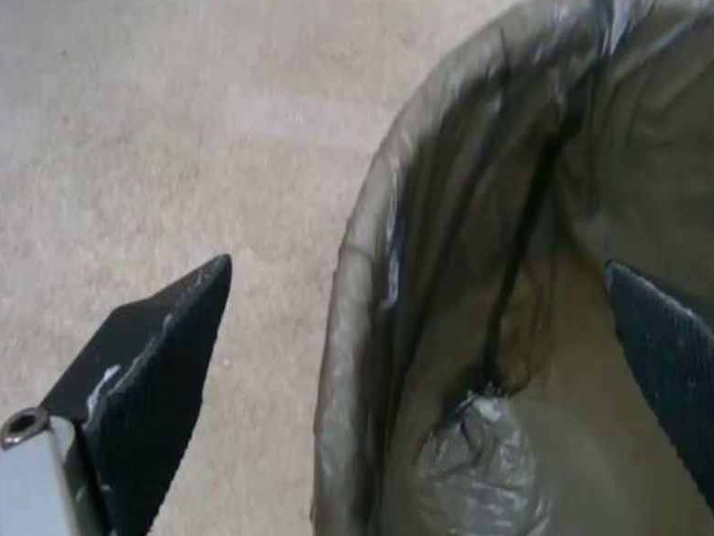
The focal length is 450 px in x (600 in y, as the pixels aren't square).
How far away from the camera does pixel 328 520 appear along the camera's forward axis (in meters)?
0.10

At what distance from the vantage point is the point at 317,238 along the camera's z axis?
407 millimetres

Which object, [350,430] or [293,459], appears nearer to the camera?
[350,430]

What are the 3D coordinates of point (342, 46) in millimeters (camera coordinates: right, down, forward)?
(-15, -181, 495)

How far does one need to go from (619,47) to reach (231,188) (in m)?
0.34

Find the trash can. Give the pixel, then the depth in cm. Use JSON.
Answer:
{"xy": [358, 277], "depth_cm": 11.7}

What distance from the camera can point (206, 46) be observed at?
48.9cm

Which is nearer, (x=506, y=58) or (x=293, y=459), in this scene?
(x=506, y=58)

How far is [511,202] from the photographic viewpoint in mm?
214

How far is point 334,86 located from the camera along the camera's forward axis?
0.47 metres

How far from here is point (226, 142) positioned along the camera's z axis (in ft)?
1.45

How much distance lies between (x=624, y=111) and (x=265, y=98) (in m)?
0.36

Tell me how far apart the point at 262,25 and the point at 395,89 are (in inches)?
6.30

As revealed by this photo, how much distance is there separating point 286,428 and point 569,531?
0.21m

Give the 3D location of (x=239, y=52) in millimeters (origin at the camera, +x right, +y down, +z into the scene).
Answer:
(-125, -174, 488)

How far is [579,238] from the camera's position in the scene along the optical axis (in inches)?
9.29

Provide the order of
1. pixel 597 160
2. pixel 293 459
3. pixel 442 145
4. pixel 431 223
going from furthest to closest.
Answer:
pixel 293 459, pixel 597 160, pixel 431 223, pixel 442 145

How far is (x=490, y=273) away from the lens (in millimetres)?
255
